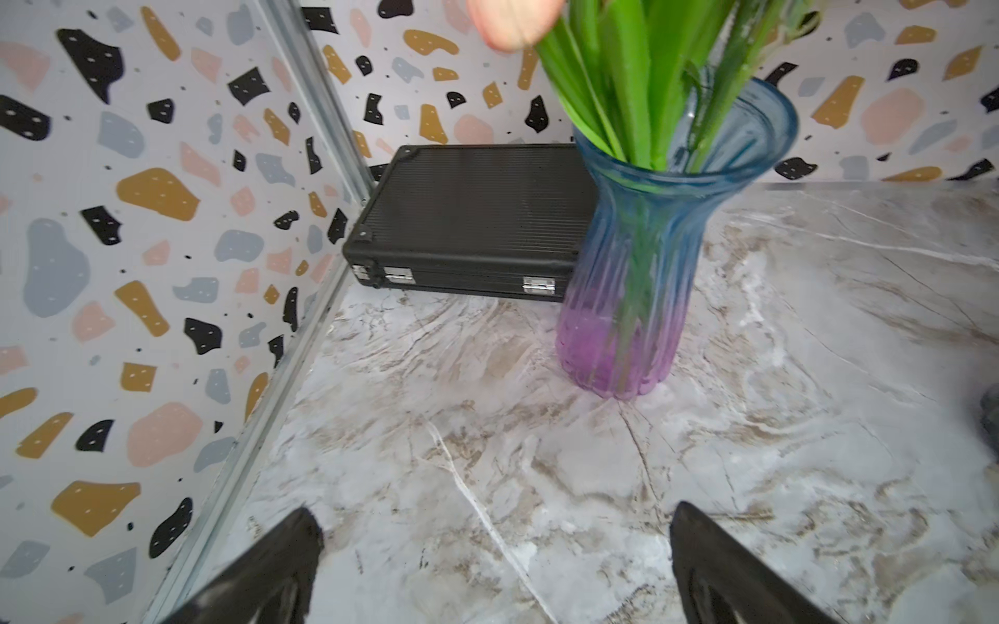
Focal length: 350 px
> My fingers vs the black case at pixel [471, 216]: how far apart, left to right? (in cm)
2.5 to the left
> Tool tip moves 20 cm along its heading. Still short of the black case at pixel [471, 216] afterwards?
yes
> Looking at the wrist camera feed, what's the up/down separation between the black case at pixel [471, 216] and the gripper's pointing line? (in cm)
1.3 up
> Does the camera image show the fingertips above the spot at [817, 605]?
yes
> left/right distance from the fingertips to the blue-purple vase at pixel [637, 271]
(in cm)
8.9 to the right
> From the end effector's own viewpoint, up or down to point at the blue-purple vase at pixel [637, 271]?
up
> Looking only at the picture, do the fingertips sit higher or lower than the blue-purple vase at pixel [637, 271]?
lower
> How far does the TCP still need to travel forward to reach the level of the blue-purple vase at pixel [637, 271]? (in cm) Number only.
14.5
